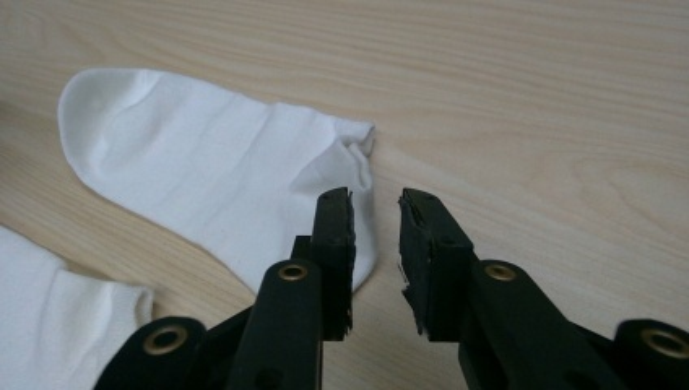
1. How far is the spot at pixel (90, 111) from where the picture was taken (cm)? A rough figure will do. Don't use digits.
twenty centimetres
2. Which is nearest the camera out of the spot at pixel (662, 151) and the spot at pixel (26, 221)?
the spot at pixel (662, 151)
3. Find the distance between the spot at pixel (506, 20) and the camera. Report lengths in cm. A rough figure will do. Don't use digits.
twenty centimetres
4. How far do you reckon the spot at pixel (475, 333) is from the spot at pixel (506, 20) (cm)? A rough figure will do. Don't use digits.
twenty centimetres
5. how far between the spot at pixel (345, 174) and the spot at pixel (662, 151)
Report lengths in cm. A rough figure will do. Don't use digits.
thirteen centimetres
6. what is the distance from camera to the spot at pixel (345, 174) minus the distance to the spot at pixel (333, 262)
Report lengths in cm. A rough figure will do. Don't use digits.
eight centimetres
